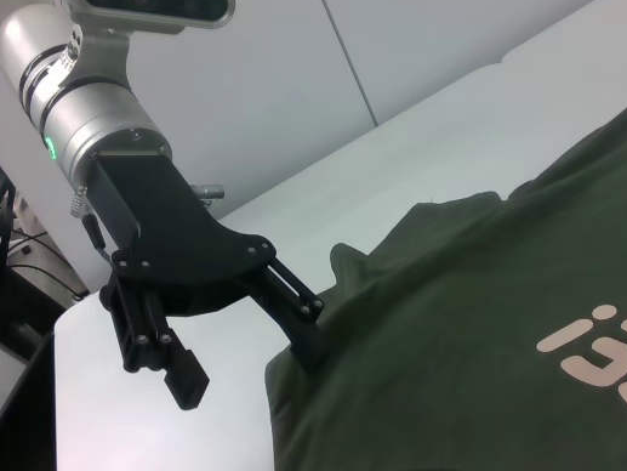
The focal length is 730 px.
(1) Tell me how far into the scene pixel (446, 352) sits, measured from the camera. Give it in millimetres.
Solution: 462
(2) Find the distance between pixel (446, 352) and pixel (254, 152). Give it in millimetres.
Solution: 464
(3) distance from camera to pixel (428, 347)? Give it in millimetres.
Solution: 473
(4) Is it more than 500 millimeters from the camera to pixel (480, 16)?
Solution: Yes.
(5) How far is pixel (428, 347) located from pixel (523, 329)? Give it in millimetres.
Solution: 61
(6) In terms of distance to the camera, which is greater: pixel (147, 194) or pixel (577, 38)?
Solution: pixel (577, 38)
(7) how about pixel (254, 152), is it farther than 380 millimeters from the camera
Solution: Yes.
